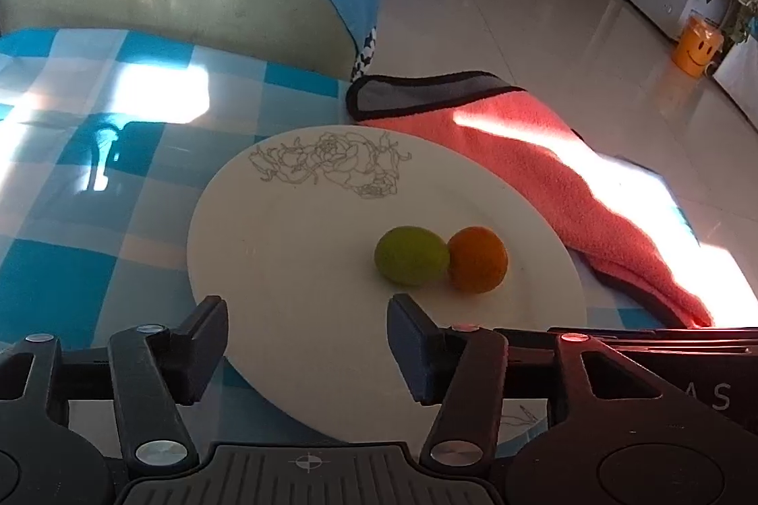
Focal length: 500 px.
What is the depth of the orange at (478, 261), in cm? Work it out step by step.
Physical span ≈ 3.4 cm
Opposite edges: (478, 226), (478, 294)
Apparent span = 294 - 226 = 68 px
Distance from the camera = focal length · physical span / apparent span = 500 · 3.4 / 68 = 25.0 cm
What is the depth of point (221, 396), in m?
0.186
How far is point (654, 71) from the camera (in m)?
1.699
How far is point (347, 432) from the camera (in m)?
0.168
